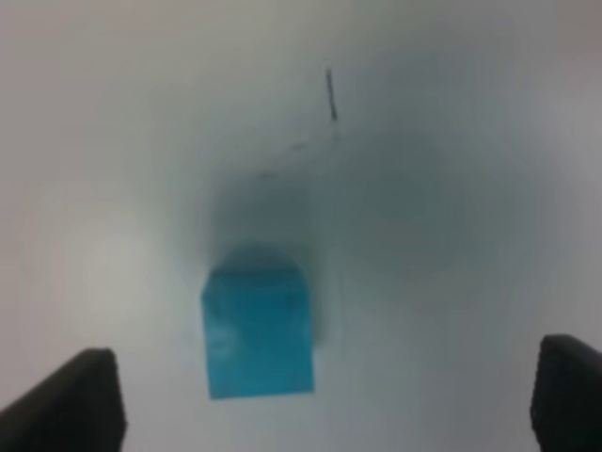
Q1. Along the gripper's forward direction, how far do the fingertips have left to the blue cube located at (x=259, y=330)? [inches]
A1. 3.3 inches

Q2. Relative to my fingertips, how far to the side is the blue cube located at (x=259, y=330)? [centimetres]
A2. 1.6 centimetres left

